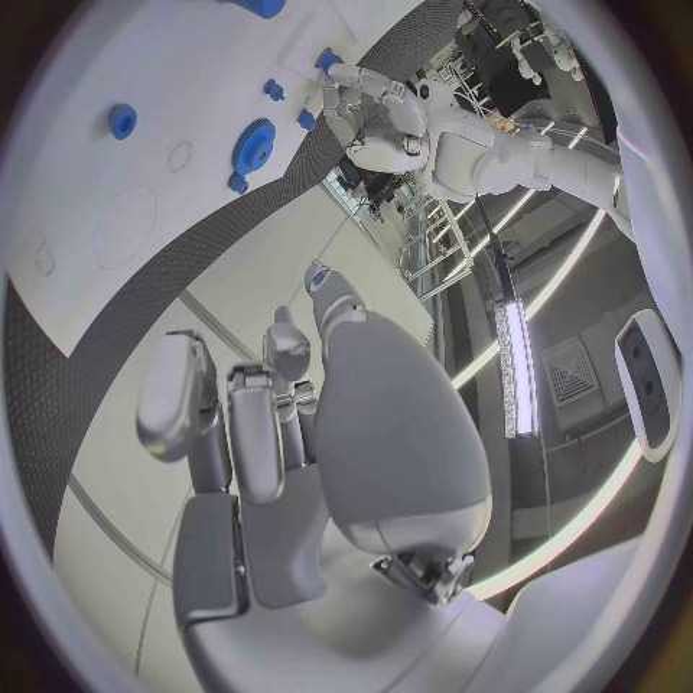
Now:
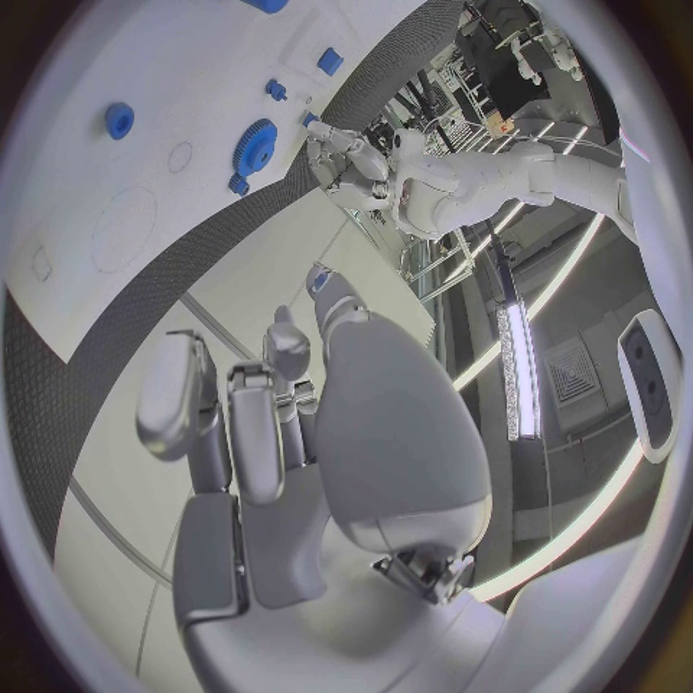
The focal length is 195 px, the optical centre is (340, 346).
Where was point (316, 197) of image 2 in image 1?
[315, 195]
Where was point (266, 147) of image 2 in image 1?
[264, 146]
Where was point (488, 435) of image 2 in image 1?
[487, 434]
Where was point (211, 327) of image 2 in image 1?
[211, 325]
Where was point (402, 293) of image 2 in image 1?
[400, 292]
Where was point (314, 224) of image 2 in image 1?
[313, 222]
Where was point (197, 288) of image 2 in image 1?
[196, 285]
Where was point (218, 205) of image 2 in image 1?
[218, 203]
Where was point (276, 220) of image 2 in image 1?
[275, 218]
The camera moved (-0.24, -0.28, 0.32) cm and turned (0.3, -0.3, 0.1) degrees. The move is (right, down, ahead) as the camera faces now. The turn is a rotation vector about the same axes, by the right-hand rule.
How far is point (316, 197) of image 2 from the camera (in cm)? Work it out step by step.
In image 1: (315, 195)
Lens distortion: too large to triangulate
Estimated depth ≈ 116.0 cm
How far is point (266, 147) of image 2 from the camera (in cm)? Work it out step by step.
In image 1: (264, 146)
Lens distortion: too large to triangulate
Estimated depth ≈ 17.0 cm
